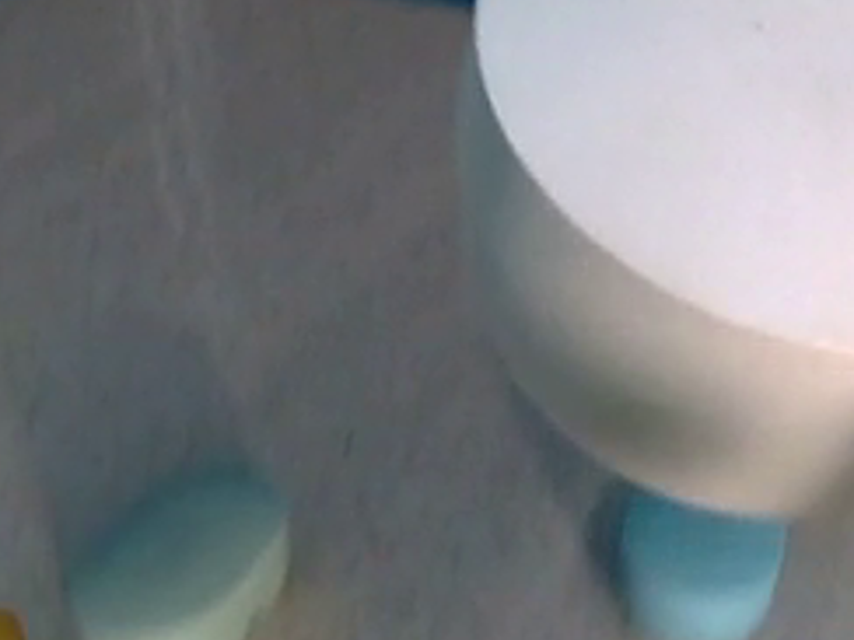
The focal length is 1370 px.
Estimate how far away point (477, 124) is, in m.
0.070
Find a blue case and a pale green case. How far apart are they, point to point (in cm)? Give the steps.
Blue case: pixel (694, 571), depth: about 32.7 cm
Pale green case: pixel (176, 575), depth: about 31.9 cm
Offset in the image plane: about 12.2 cm
Depth offset = 32.7 - 31.9 = 0.8 cm
Total distance = sqrt(offset in the image plane^2 + depth offset^2) = sqrt(12.2^2 + 0.8^2) = 12.2 cm
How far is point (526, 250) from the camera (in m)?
0.069
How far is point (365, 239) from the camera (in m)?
0.497
